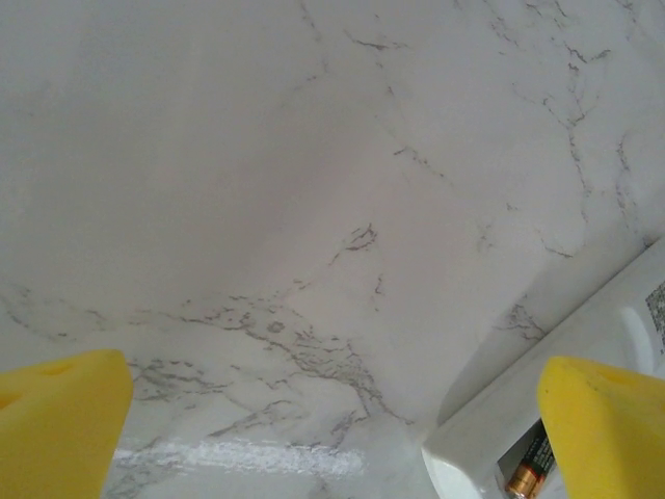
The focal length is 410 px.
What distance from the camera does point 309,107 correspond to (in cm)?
14.1

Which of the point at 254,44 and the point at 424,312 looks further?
the point at 424,312

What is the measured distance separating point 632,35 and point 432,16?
12.0 centimetres

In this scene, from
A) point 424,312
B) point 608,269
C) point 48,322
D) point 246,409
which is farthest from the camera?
point 608,269

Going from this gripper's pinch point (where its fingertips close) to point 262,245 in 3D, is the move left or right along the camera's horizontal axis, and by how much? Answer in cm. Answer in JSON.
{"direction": "left", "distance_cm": 2.4}

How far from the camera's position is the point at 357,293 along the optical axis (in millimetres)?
152

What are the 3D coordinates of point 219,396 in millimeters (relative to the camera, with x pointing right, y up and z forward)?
(-37, -50, 135)

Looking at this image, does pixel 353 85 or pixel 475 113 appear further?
pixel 475 113

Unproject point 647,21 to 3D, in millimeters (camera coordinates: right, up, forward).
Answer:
(160, 114, 204)

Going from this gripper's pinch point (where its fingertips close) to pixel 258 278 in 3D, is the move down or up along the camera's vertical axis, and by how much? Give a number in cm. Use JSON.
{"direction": "up", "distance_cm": 1.9}

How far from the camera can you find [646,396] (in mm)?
71

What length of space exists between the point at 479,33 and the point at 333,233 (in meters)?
0.104

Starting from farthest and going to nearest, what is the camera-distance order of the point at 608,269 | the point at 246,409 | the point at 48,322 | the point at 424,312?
the point at 608,269 → the point at 424,312 → the point at 246,409 → the point at 48,322

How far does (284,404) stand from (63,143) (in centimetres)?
10.8

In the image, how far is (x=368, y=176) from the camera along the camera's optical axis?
151mm

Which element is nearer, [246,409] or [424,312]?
[246,409]

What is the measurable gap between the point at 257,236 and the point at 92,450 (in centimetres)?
7.5

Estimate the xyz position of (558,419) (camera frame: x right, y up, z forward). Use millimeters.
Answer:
(49, -37, 87)

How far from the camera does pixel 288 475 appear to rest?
146 mm

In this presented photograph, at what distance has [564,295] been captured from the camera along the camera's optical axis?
0.194 meters

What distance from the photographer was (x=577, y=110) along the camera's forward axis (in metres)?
0.190

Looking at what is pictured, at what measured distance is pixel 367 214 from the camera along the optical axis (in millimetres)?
151

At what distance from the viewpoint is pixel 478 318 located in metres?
0.174

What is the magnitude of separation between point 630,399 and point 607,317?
0.133 metres

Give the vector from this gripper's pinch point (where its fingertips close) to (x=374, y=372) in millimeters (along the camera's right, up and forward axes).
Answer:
(16, -19, 62)

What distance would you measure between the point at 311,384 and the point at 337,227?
5.8 centimetres

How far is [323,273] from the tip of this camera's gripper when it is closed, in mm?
55
